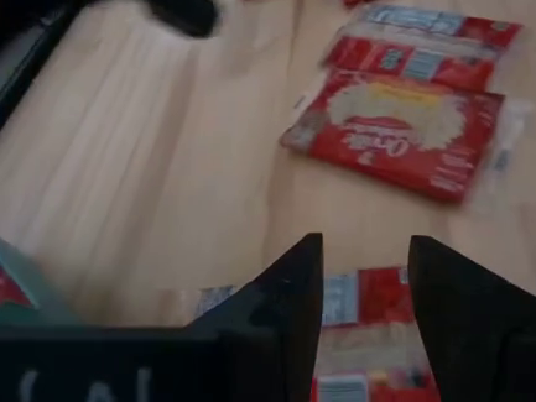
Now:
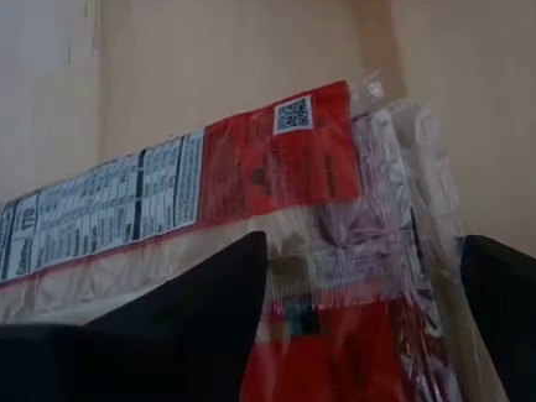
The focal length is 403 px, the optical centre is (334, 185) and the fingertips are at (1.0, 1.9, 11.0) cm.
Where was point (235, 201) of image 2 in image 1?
[382, 313]
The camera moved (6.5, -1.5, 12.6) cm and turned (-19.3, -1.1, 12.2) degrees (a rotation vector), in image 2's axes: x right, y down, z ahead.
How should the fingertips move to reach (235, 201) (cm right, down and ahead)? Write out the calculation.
In image 1: (382, 313)
Lens distortion: small
Corrected for the turn = (382, 313) rotated by (19.3, 1.1, -12.2) degrees = (398, 161)
Disparity in x = 398 − 235 = 163 px
Pixels from centre = 398 − 334 = 64 px
Depth = (focal length × move right − pixels from centre × move ahead) / disparity = (403 × 6.5 − 64 × 12.6) / 163 = (2619.5 − 806.4) / 163 = 1813.1 / 163 = 11.1 cm
Right of the camera = (x − centre x) × depth / focal length = (235 − 334) × 11.1 / 403 = -2.7 cm
Down from the camera = (y − centre y) × depth / focal length = (201 − 185) × 11.1 / 403 = 0.4 cm
From the fingertips = (right, down, depth) − fingertips = (-2.7, 0.4, 11.1) − (1.0, 1.9, 11.0) = (-3.7, -1.5, 0.1) cm
Between the fingers? maybe
